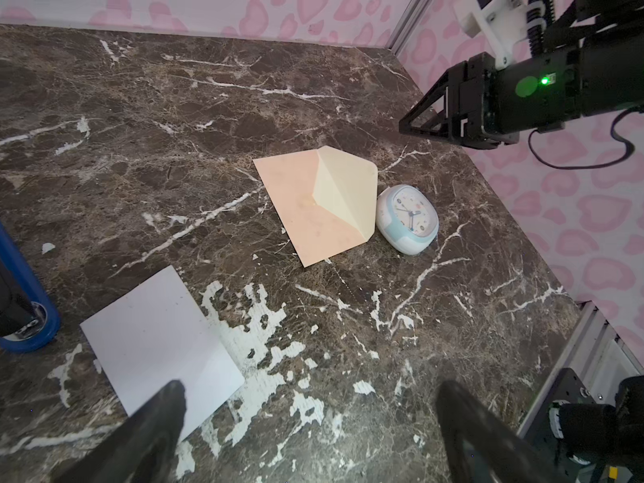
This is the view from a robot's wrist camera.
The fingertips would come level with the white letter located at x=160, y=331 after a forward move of 12.2 cm.
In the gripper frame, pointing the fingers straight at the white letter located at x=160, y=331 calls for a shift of 13.1 cm left and 8.7 cm down.
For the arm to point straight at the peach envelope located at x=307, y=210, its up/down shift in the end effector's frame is 4.5 cm down.
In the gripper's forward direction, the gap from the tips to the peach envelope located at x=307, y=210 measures 29.2 cm.
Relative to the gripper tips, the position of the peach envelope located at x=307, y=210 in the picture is higher.
